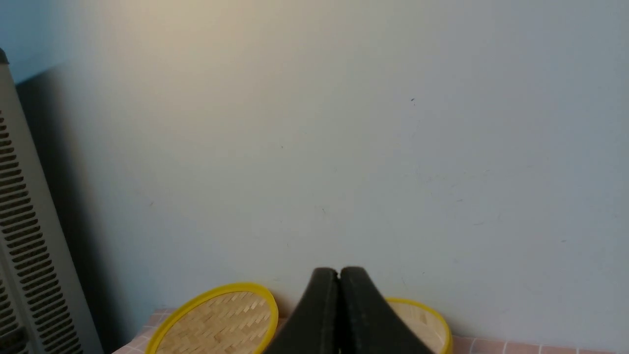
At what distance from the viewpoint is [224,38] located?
0.784m

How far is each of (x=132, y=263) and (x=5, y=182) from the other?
339 mm

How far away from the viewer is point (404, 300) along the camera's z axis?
764 millimetres

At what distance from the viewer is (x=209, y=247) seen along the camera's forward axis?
985 mm

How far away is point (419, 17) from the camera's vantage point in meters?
0.612

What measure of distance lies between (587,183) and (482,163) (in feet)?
0.431

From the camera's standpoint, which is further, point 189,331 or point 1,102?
point 1,102

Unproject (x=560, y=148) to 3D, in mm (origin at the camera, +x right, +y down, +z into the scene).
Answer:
(305, -47, 579)

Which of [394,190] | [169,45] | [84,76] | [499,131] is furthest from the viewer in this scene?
[84,76]

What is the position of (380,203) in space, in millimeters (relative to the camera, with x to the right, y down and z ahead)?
(94, 31, 736)

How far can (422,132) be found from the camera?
0.661m

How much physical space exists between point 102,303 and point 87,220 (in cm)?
26.7

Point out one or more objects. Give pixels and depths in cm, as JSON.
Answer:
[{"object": "slatted grey panel", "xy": [24, 236], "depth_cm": 104.1}]

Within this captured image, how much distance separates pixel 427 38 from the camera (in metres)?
0.615

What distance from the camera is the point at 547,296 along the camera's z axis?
65.0 cm

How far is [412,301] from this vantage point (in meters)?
0.758

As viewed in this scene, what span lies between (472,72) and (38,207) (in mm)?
1033

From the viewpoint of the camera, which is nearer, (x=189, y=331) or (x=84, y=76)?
(x=189, y=331)
